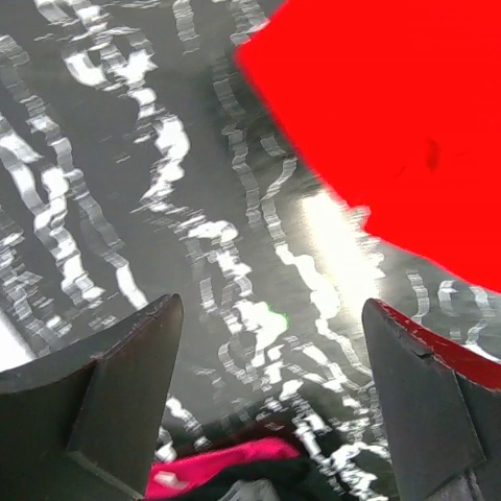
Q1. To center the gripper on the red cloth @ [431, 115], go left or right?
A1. That's right.

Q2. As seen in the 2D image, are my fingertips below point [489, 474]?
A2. No.

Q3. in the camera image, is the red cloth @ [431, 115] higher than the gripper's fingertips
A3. Yes.

